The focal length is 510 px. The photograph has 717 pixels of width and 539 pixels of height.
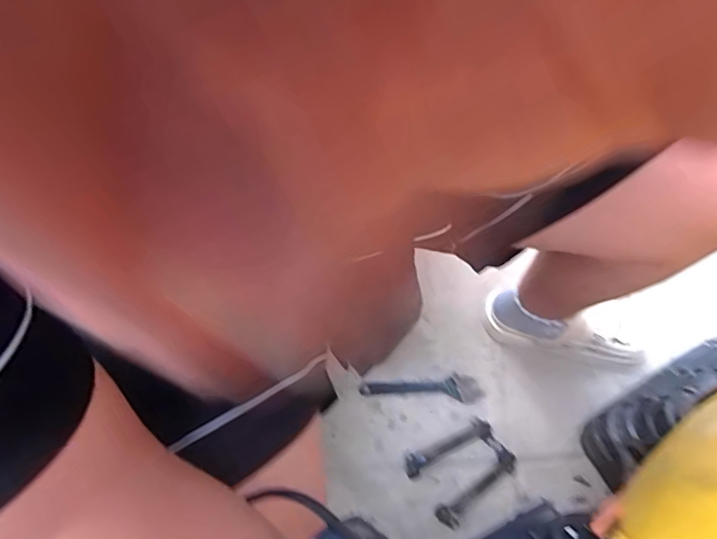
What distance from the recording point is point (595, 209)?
0.42 metres

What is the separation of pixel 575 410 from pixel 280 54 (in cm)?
67.8

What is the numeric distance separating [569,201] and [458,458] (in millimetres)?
478

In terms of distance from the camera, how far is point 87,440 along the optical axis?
0.21 m

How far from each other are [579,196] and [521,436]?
479mm

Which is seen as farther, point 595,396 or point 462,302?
point 462,302

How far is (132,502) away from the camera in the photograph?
0.667ft

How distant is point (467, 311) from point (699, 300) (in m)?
0.44

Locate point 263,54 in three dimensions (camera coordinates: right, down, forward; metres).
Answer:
(-0.073, -0.171, 0.441)

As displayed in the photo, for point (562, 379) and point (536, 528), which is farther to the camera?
point (562, 379)

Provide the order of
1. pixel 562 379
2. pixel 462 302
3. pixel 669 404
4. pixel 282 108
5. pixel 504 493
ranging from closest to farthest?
1. pixel 282 108
2. pixel 669 404
3. pixel 504 493
4. pixel 562 379
5. pixel 462 302

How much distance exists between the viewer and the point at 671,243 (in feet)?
1.33

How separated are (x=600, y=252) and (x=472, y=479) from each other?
449 millimetres

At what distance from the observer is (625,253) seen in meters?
0.44

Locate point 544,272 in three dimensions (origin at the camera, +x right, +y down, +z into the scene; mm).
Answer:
(234, 5, 609)

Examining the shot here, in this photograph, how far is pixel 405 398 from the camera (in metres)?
0.81

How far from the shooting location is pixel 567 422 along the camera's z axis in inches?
30.69

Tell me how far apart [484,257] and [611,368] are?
433 mm

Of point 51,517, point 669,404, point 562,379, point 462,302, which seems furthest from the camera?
point 462,302

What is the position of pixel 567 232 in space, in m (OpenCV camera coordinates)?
(0.193, -0.033, 0.450)

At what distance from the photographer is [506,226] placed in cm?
48.4

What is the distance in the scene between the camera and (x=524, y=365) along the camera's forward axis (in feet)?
2.70

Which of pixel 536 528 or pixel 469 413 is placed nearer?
pixel 536 528
